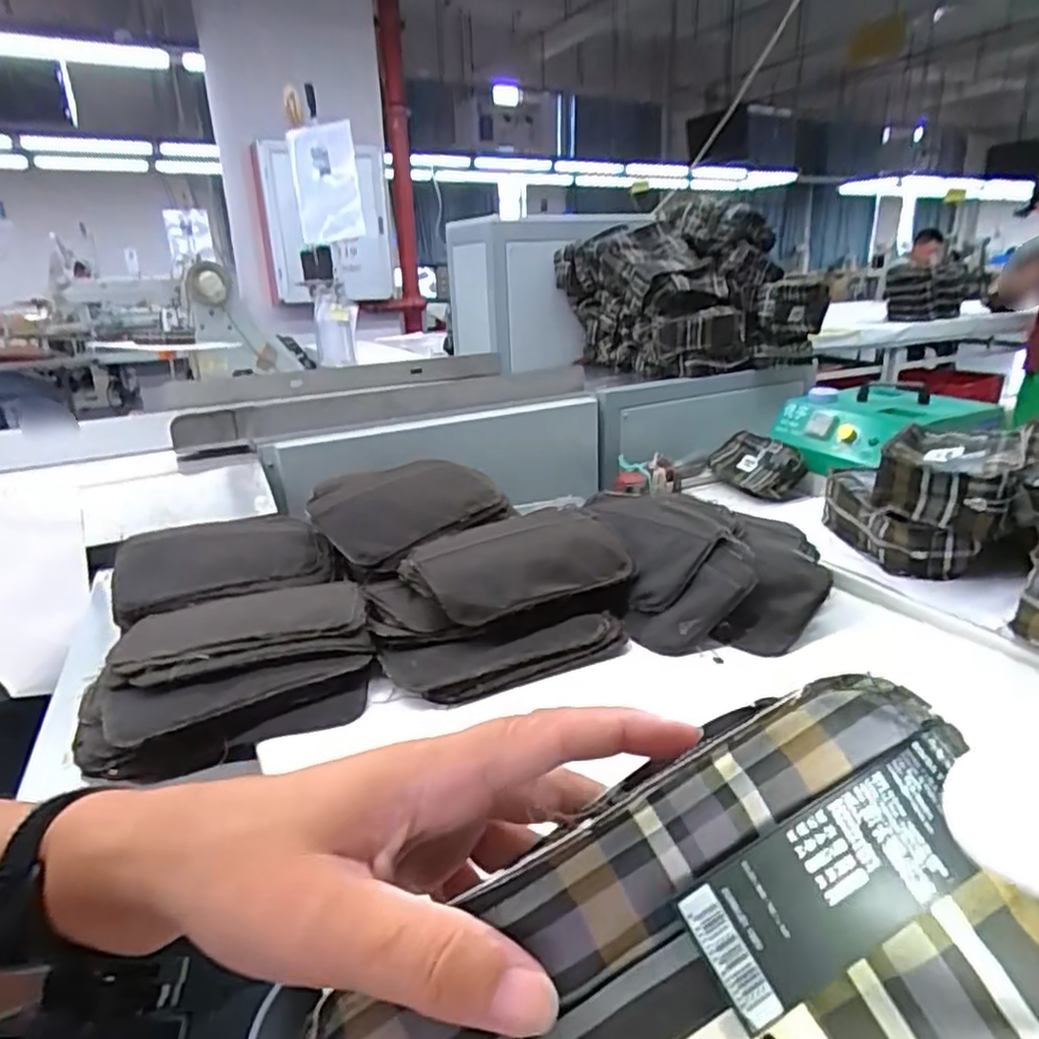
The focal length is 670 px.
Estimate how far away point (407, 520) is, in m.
0.721
